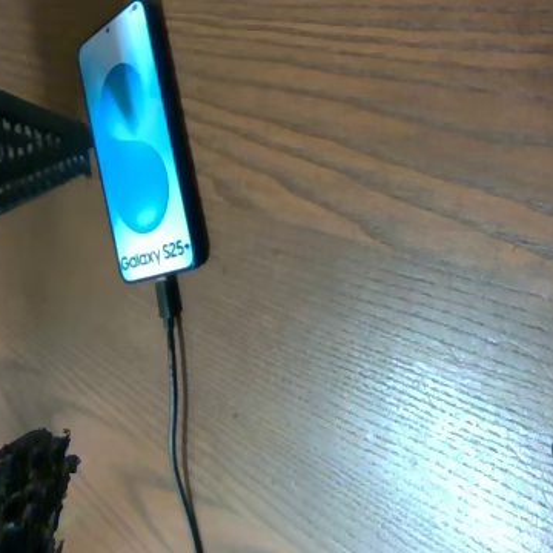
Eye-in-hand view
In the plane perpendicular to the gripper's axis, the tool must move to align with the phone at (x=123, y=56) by 10.0 cm left and 6.7 cm up.
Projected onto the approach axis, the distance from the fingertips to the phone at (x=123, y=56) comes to 24.4 cm.
